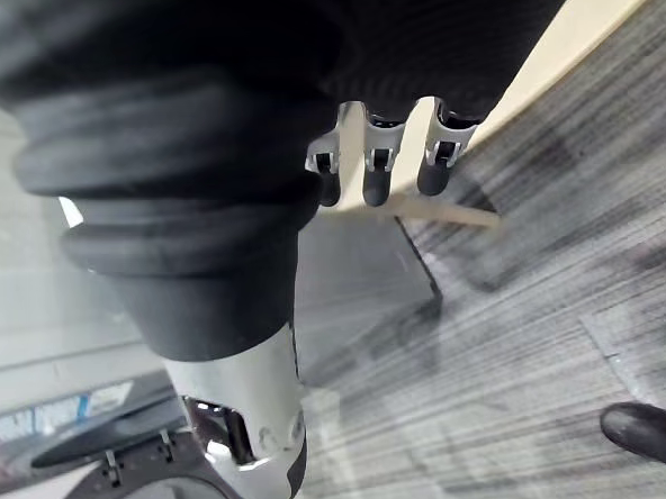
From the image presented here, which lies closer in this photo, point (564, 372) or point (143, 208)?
point (143, 208)

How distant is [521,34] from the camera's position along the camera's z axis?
6.8 centimetres

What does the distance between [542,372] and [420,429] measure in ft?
0.943

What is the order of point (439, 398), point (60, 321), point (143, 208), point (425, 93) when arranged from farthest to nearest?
point (439, 398) → point (60, 321) → point (425, 93) → point (143, 208)

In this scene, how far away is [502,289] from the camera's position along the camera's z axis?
0.580 m

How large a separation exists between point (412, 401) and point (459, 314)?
23.0 cm

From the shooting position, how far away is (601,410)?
0.497 meters

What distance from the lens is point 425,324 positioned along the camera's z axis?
26.73 inches

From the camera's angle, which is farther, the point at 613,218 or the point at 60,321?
the point at 613,218

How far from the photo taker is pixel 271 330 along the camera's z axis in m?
0.069

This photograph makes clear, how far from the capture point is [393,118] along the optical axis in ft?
0.434

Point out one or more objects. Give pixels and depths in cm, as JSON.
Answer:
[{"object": "floor", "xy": [542, 321], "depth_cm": 54.2}]

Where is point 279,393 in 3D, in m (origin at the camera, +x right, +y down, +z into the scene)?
(-0.012, 0.032, 0.073)

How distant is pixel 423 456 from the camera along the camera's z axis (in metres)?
0.698

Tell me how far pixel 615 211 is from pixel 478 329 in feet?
0.891

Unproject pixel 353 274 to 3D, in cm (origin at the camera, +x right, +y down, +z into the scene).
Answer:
(3.7, 4.4, 58.3)

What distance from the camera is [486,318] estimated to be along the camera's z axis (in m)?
0.598

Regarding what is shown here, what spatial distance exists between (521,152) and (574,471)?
51.7 centimetres
